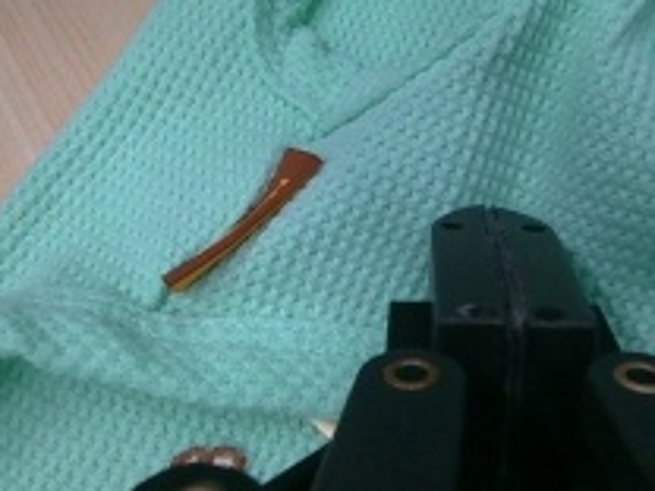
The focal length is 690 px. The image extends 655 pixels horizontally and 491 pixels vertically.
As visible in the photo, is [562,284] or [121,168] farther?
[121,168]

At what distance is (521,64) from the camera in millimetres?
95

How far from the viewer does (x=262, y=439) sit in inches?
3.69

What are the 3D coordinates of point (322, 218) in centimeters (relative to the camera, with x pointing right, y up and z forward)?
(0.0, 0.4, 9.9)

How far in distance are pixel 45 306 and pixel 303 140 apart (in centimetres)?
5.2

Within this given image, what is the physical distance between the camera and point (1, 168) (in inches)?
5.63

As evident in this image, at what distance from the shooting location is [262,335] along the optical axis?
9.6 centimetres

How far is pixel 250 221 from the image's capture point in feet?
0.398

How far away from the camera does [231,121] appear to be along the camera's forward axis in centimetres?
13.6

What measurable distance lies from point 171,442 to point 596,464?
5.6cm

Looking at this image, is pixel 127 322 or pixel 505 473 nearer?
pixel 505 473

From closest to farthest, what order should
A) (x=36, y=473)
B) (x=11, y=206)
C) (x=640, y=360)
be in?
(x=640, y=360), (x=36, y=473), (x=11, y=206)

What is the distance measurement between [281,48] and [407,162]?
59mm

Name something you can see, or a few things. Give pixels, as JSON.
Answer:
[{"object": "small orange tag", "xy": [259, 218]}]

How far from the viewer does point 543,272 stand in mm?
78

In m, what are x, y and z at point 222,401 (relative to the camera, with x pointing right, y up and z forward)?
(-0.013, -0.020, 0.092)

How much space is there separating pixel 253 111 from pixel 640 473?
0.336 feet

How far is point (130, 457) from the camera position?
0.099 metres
